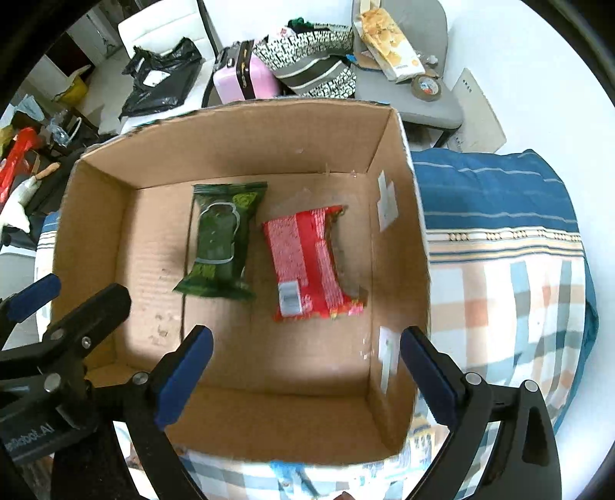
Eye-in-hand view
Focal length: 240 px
How far into the scene is the point at [242, 114], counting from the camera? No need to be exact. Answer in a sentence. I'd estimate 16 cm.
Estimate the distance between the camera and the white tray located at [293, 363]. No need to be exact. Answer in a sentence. I don't see any white tray in this image.
Where along the depth axis is the bedspread located at [507, 277], counting from the camera? No need to be exact. Tell me briefly. Maybe 20 cm.
I'd like to know the distance between the point at [306, 364] and the point at [195, 151]. No need to be exact. Tell me briefly. Close to 24 cm.
